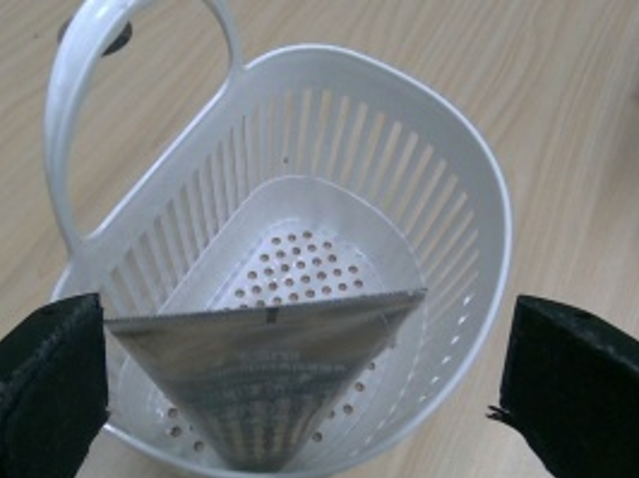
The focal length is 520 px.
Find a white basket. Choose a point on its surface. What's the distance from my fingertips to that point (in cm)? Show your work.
Where the fingertips would meet: at (306, 318), depth: about 11.2 cm
White basket: at (320, 195), depth: about 26.3 cm
Ahead = object depth - fingertip depth = 26.3 - 11.2 = 15.1 cm
Right of the fingertips: about 2.1 cm
Down from the fingertips: about -5.3 cm
Distance = sqrt(ahead^2 + right^2 + down^2) = sqrt(15.1^2 + 2.1^2 + (-5.3)^2) = 16.1 cm
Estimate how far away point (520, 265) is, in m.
0.274
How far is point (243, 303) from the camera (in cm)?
25.6
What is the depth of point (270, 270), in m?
0.266
